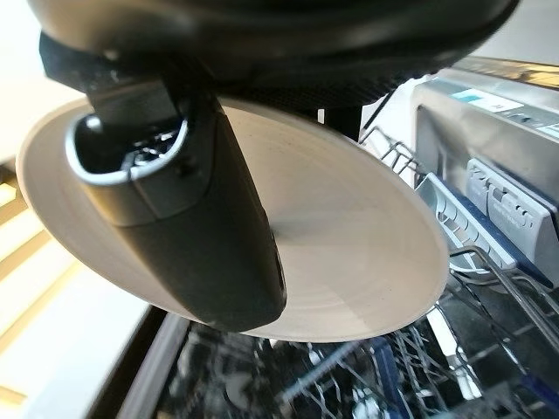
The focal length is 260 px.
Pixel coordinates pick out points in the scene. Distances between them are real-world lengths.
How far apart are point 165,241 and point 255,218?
0.02m

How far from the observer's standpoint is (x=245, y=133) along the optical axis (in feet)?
0.25

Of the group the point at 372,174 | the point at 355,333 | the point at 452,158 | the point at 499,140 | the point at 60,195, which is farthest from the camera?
the point at 452,158

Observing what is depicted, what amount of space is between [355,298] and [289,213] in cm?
8.3

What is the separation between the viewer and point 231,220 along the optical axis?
0.209 feet

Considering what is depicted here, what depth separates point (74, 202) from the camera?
13.0cm

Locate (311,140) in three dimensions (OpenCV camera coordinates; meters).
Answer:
(0.009, -0.022, 0.075)

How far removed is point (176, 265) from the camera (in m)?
0.07

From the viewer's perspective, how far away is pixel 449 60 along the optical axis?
0.05 meters

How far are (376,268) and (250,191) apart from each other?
102 mm

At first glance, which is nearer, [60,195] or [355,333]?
[60,195]

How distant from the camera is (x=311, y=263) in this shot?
0.525 feet

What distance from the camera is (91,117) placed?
56 millimetres

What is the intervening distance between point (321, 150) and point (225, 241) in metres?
0.04

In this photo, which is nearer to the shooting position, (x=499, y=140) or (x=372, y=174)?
(x=372, y=174)

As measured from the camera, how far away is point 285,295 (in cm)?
9.5

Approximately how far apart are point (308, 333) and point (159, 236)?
0.16 metres

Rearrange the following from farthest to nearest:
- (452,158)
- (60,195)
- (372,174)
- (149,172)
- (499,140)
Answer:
(452,158) > (499,140) > (60,195) > (372,174) > (149,172)

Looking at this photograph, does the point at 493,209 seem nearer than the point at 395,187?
No

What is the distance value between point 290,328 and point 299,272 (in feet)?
0.17

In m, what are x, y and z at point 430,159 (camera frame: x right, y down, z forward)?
(0.256, -0.100, 0.450)

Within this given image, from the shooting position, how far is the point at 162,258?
6.5 centimetres

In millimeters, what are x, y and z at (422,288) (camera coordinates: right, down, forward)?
(70, 35, 130)
